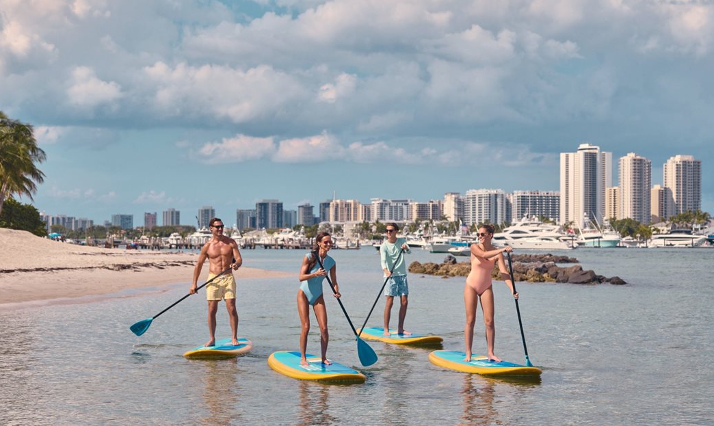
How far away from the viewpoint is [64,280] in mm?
35764

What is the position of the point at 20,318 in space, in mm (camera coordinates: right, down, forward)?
(-9933, 3134, 21687)

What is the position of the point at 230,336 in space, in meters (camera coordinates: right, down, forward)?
(-3.33, 3.27, 19.52)

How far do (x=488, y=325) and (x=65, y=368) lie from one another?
7911mm

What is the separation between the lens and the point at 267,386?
12.4 meters

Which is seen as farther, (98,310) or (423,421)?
(98,310)

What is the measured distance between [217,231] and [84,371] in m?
3.60

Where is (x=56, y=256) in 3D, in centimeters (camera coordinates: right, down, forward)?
(-2097, 301, 5131)

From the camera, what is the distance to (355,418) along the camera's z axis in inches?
406

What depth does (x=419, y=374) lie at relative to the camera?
13.8 meters

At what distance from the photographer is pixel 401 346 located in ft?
56.9

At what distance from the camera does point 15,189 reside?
70728 mm

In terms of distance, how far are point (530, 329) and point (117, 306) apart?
14.7 metres

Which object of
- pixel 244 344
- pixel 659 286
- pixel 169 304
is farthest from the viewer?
pixel 659 286

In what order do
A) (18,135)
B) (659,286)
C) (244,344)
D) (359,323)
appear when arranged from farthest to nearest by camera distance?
(18,135), (659,286), (359,323), (244,344)

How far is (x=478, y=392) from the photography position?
39.8 feet

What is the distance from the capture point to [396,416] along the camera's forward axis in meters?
10.5

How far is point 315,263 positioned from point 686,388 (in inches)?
273

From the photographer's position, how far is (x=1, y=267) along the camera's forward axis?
118ft

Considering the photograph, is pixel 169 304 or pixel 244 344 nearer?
pixel 244 344

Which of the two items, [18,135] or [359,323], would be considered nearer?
[359,323]

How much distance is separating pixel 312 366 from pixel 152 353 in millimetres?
4844

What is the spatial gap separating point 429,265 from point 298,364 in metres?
51.1
